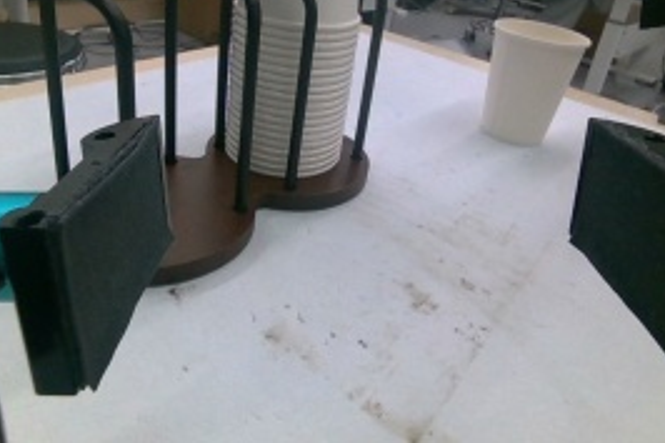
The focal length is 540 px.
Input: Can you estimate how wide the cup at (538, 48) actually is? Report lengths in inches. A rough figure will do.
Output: 2 in.
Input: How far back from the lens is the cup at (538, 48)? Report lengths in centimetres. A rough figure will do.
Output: 41 cm.
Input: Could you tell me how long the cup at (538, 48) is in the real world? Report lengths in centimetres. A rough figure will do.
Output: 11 cm.
